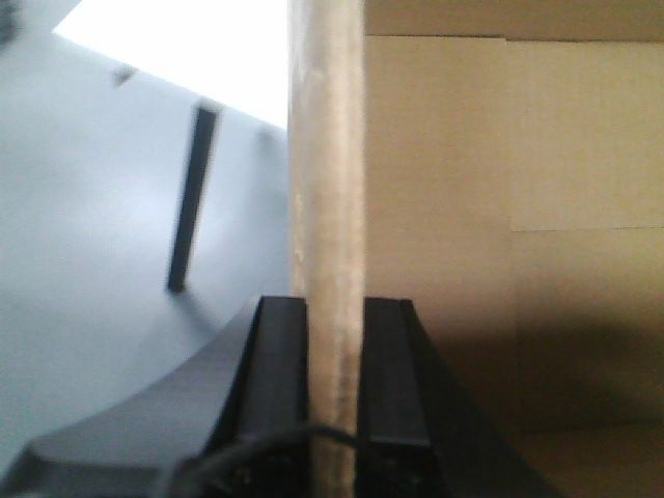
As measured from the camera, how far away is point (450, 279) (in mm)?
314

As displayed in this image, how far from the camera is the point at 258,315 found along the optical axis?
0.10 m

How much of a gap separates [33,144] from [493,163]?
4.749 ft

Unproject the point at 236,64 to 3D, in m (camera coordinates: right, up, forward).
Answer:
(-0.129, 0.246, 0.787)

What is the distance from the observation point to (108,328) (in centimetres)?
117.5

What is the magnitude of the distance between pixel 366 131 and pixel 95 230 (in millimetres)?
1141

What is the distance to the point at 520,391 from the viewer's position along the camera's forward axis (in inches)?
12.53

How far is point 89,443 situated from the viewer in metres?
0.06

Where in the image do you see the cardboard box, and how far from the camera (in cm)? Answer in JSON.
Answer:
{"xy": [467, 208], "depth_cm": 32.0}

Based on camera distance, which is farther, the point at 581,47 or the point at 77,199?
the point at 77,199

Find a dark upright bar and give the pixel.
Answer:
(192, 198)

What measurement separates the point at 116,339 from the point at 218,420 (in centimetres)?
122.1

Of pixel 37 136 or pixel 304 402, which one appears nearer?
pixel 304 402

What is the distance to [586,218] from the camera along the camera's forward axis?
337 mm

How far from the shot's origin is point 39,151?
143.5 centimetres

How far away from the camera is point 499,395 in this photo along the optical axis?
1.032ft

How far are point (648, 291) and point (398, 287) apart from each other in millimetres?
167

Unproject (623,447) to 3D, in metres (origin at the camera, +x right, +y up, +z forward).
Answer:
(0.182, -0.134, 0.310)

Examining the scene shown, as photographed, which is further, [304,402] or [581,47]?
[581,47]
